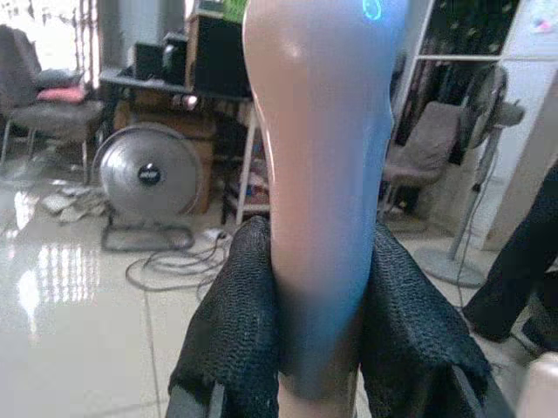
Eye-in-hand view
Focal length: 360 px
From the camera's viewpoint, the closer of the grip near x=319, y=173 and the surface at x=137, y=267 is the grip near x=319, y=173.
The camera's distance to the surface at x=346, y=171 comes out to 61 millimetres.
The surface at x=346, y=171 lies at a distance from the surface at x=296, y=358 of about 40 millimetres.
